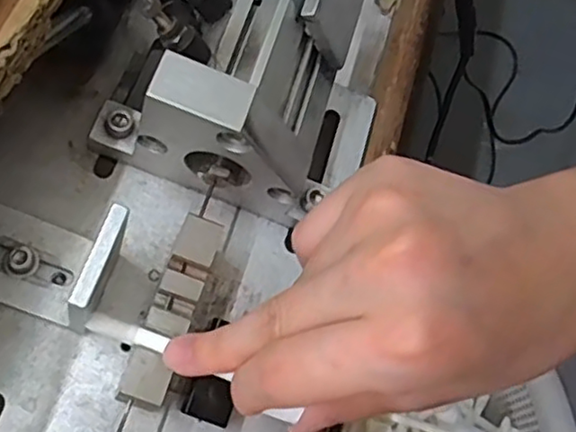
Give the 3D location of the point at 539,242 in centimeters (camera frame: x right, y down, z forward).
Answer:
(7.4, 0.8, 19.7)

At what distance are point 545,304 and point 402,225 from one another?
0.05 meters

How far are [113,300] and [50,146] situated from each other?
72 mm

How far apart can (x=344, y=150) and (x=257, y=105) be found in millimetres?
92

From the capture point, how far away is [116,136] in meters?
0.27

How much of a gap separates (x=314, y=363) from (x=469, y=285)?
4.6cm

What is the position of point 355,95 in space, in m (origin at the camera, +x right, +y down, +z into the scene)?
(0.034, -0.061, 0.329)

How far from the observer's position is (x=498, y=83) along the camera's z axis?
127.8 cm

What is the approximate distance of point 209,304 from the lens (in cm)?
27.6

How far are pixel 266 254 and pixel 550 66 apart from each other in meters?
1.15

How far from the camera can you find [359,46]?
0.36 m

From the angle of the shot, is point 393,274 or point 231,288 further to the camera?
point 231,288

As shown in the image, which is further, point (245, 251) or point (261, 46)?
point (245, 251)

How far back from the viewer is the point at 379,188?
19.3 centimetres

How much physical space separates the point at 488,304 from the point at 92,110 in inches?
7.49

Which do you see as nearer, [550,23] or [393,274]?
[393,274]

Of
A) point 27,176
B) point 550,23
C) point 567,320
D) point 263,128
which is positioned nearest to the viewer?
point 567,320

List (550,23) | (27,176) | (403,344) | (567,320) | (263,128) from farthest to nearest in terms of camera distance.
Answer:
1. (550,23)
2. (27,176)
3. (263,128)
4. (567,320)
5. (403,344)

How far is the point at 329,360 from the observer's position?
17.8cm

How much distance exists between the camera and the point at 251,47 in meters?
0.25

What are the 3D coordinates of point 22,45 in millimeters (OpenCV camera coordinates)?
(-86, -55, 204)

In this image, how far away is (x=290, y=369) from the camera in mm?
186

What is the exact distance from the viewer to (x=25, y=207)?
0.866 ft
